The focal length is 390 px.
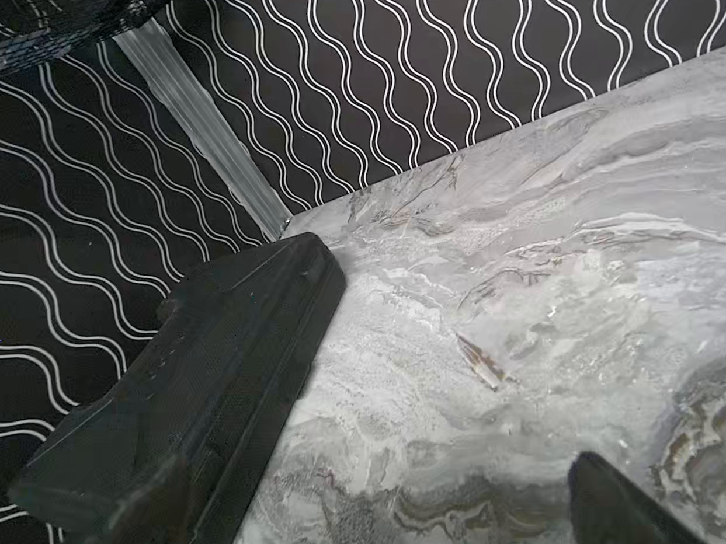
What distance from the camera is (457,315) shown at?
275 mm

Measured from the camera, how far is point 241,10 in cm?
47.7

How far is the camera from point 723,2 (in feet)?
1.09

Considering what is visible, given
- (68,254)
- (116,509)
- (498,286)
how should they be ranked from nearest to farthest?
(116,509) < (498,286) < (68,254)

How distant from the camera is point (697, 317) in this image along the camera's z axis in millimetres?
188

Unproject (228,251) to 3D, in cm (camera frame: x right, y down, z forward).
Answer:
(-17.0, -2.5, 50.9)

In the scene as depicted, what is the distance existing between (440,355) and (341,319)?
0.11 m

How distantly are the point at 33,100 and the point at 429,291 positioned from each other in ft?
1.28

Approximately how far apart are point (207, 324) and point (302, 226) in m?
0.27

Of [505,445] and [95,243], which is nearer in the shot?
[505,445]

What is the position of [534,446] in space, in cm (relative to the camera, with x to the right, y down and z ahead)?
(8.4, 7.9, 18.8)

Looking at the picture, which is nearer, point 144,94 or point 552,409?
point 552,409

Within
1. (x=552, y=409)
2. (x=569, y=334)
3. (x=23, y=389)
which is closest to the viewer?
(x=552, y=409)

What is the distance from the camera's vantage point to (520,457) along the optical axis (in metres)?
0.19

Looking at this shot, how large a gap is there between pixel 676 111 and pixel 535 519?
0.32m

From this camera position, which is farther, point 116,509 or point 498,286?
point 498,286

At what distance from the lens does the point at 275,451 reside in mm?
274

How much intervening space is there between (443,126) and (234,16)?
0.29m

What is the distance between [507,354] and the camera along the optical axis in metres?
0.23

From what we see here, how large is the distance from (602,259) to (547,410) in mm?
106

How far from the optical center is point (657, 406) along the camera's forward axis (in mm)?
171

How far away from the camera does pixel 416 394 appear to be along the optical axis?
0.25m

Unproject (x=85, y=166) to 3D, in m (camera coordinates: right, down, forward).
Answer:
(-0.269, -0.097, 0.394)
